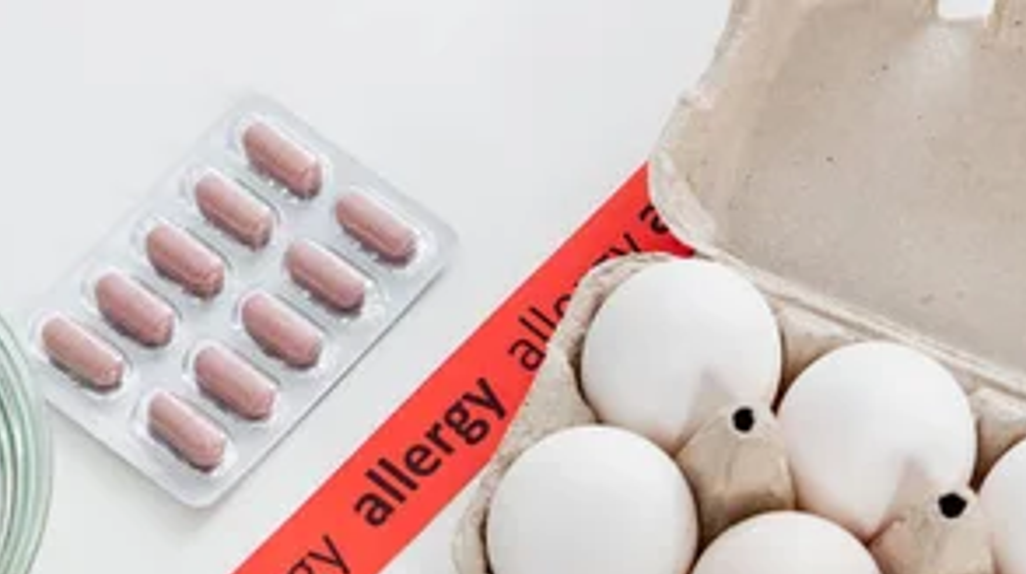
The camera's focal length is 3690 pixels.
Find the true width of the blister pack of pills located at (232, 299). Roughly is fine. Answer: Approximately 0.06 meters.
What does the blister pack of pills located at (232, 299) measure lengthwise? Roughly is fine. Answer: Approximately 0.09 meters.
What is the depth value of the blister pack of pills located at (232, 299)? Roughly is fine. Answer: Approximately 0.88 meters.
